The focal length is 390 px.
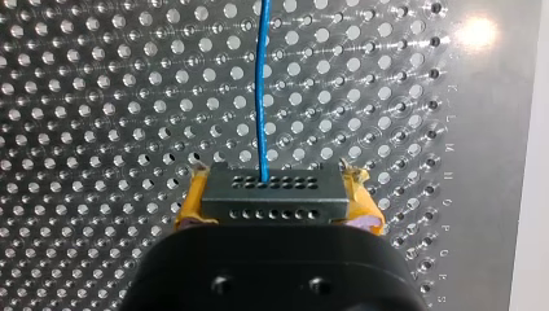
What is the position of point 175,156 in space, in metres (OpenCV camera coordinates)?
(-0.078, -0.008, 0.300)

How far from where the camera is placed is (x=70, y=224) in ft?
1.076

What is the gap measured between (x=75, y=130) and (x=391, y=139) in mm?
242

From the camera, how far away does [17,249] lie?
34.1 cm

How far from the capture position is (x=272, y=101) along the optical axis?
28.3cm

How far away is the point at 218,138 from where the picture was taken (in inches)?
11.59

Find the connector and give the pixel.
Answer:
[271, 193]

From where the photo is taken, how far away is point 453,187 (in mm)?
299

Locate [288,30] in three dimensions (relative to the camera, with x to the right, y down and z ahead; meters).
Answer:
(0.008, -0.093, 0.267)

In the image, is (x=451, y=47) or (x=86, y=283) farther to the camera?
(x=86, y=283)

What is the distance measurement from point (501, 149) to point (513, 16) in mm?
92

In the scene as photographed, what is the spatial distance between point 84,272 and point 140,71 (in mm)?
184

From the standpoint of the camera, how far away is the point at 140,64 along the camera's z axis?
11.07 inches

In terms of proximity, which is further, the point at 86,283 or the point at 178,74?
the point at 86,283

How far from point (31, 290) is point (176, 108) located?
224mm

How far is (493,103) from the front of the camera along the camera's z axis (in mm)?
277

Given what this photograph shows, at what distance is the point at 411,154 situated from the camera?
297mm
